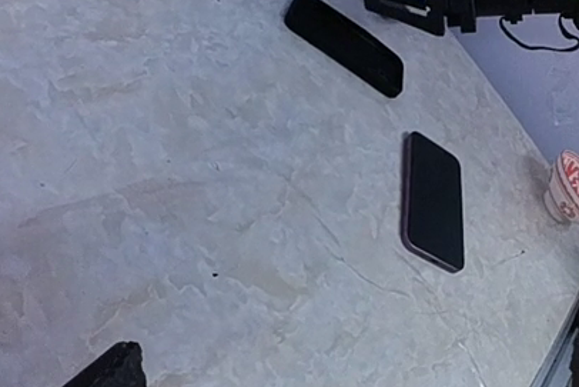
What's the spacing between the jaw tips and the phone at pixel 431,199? 387 millimetres
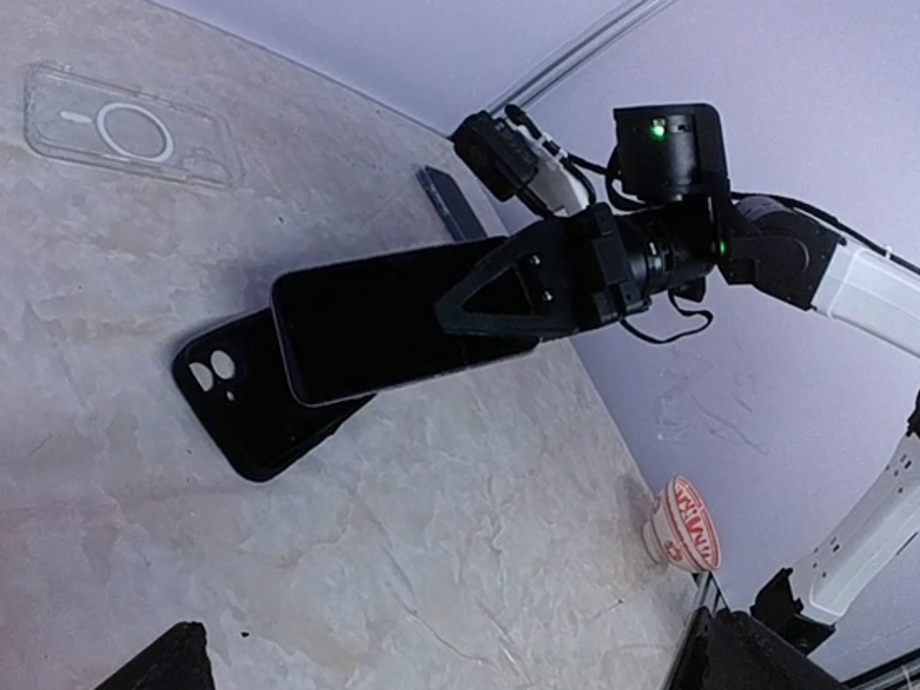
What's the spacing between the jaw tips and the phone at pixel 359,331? 224 millimetres
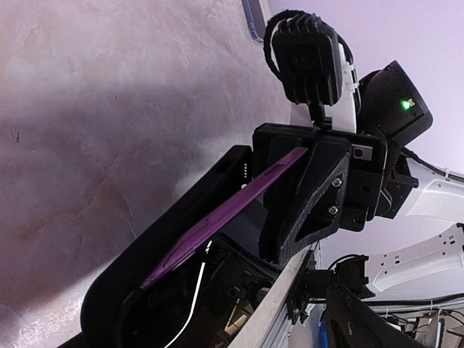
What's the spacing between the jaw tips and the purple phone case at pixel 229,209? 40 millimetres
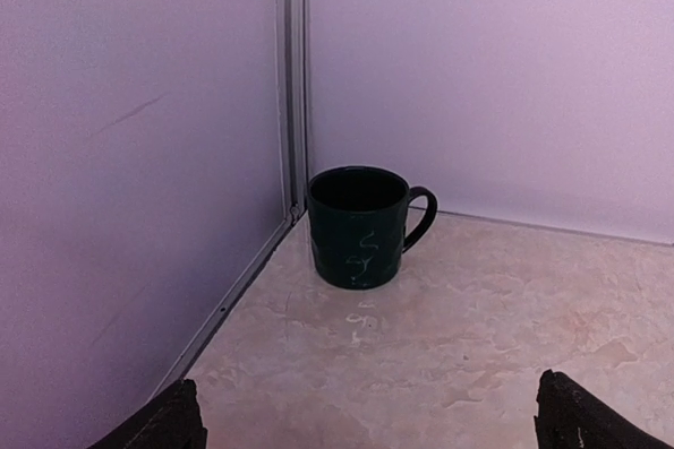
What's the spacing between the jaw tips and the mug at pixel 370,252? 237 millimetres
